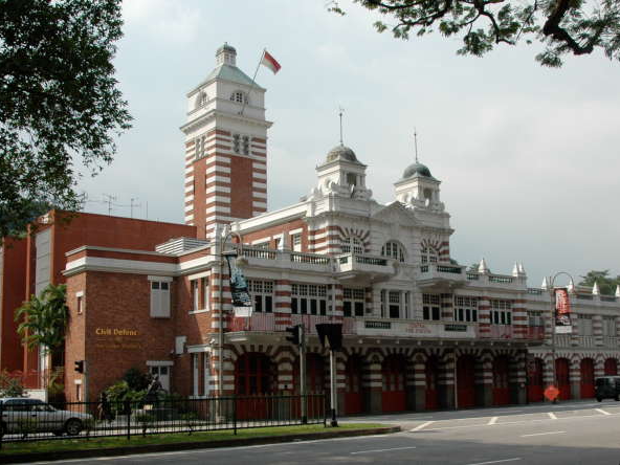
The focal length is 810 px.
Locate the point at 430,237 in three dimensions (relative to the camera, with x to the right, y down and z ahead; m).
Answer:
(7.53, 0.29, 50.73)

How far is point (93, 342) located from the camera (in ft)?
128

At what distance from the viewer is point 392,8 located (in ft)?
50.1

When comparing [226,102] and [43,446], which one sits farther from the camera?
[226,102]

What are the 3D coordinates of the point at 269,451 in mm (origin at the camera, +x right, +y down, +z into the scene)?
(-1024, 5567, 20575)

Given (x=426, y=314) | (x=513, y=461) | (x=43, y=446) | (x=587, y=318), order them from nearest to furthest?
(x=513, y=461) < (x=43, y=446) < (x=426, y=314) < (x=587, y=318)

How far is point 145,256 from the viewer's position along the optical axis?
4143cm

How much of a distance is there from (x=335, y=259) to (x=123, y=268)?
37.2 feet

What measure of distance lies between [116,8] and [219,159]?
96.6ft

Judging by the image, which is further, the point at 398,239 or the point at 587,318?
the point at 587,318

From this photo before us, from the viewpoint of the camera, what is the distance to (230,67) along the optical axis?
186 ft

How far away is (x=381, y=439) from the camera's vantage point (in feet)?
78.2

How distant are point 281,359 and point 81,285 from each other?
1061 cm

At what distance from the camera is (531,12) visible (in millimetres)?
15105

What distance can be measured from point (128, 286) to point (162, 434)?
17.4 metres

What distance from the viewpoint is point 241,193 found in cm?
5450

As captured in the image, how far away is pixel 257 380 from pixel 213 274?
5856mm

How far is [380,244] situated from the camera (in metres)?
47.3

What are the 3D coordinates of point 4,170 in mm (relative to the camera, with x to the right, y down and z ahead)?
(-8990, -1835, 23693)

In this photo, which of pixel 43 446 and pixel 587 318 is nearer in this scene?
pixel 43 446

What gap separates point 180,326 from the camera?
4185 cm

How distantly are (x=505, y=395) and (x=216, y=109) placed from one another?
2650cm

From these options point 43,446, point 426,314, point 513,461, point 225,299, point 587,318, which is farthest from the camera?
point 587,318
